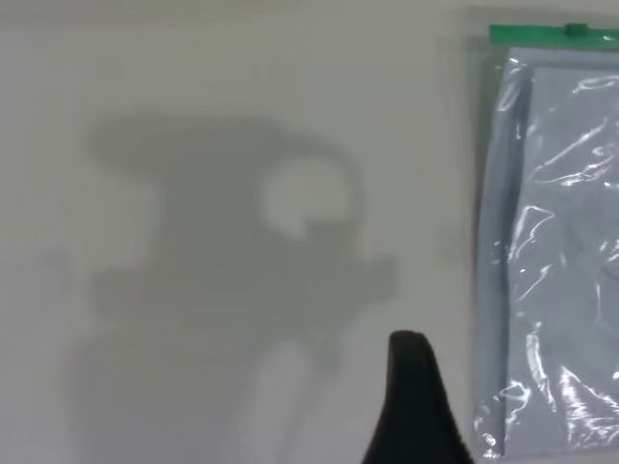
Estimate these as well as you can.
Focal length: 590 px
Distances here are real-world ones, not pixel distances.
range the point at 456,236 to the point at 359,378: 3.9 inches
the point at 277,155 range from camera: 12.7 inches
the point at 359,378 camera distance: 13.2 inches
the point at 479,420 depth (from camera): 13.8 inches
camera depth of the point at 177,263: 12.4 inches
